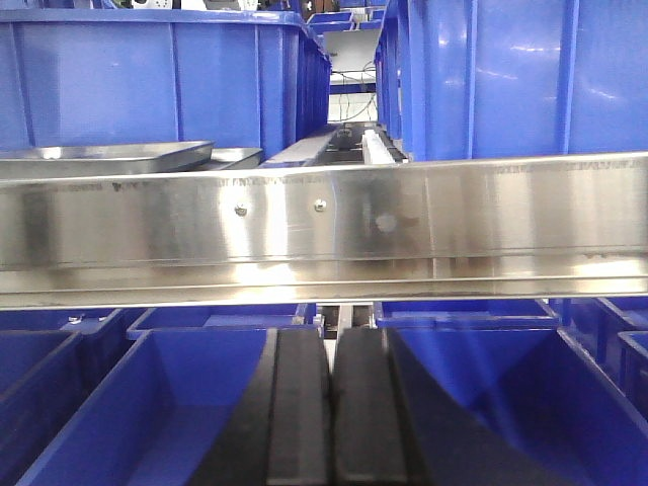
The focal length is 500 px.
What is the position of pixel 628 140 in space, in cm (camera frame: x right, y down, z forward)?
(20.9, -5.9, 34.6)

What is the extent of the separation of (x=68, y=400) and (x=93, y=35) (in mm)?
620

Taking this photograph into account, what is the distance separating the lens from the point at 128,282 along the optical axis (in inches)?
14.03

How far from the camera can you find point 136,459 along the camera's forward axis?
865mm

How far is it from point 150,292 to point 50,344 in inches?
26.20

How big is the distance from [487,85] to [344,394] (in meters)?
0.310

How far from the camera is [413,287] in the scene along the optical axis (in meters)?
0.345

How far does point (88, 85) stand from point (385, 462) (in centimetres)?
61.3

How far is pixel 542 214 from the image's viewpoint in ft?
1.057

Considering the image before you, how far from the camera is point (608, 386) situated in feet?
2.467

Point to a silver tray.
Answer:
(102, 158)

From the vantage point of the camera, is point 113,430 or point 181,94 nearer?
point 181,94

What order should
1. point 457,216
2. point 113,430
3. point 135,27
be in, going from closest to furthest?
1. point 457,216
2. point 135,27
3. point 113,430

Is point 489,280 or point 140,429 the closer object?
point 489,280

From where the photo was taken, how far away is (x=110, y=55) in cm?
57.2

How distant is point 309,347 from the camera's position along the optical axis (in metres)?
0.104

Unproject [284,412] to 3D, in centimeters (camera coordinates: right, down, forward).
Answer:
(-0.7, 3.1, 8.5)

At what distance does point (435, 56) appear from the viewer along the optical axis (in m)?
0.355
